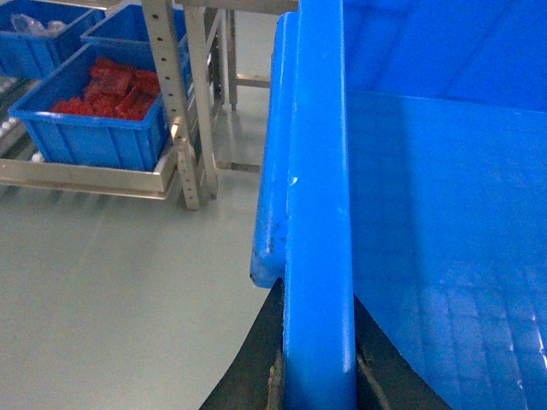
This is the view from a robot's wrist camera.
Prompt: Report the depth value at the spot at pixel column 254, row 358. No need to be exact.
Response: ~3 inches

Prompt: Check whether the camera can see a smaller blue box. (yes/no)
Response: Yes

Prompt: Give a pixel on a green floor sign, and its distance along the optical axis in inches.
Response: Not in view

Prompt: Report the depth value at the spot at pixel column 358, row 129. No need to be exact.
Response: ~11 inches

